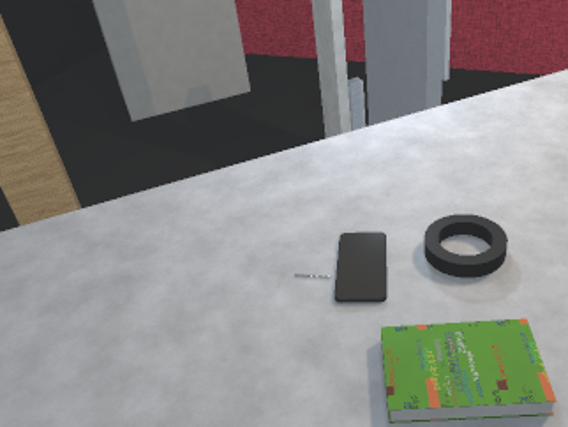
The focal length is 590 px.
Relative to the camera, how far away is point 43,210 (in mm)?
2357

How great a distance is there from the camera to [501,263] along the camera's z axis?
795 mm

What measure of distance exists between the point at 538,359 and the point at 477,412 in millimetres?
96

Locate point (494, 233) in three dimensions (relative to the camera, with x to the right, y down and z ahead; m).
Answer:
(0.298, 0.031, 0.817)

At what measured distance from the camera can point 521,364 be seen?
63.1cm

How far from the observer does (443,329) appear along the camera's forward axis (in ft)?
2.259

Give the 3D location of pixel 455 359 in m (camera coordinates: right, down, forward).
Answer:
(0.194, 0.166, 0.650)

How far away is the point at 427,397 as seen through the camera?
61.4 cm

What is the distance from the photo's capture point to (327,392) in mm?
668

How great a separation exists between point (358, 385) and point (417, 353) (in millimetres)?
76

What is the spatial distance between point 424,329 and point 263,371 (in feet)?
0.651

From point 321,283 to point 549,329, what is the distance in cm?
30.0

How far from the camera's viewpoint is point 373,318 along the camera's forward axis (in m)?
0.751

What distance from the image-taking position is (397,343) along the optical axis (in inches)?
26.82
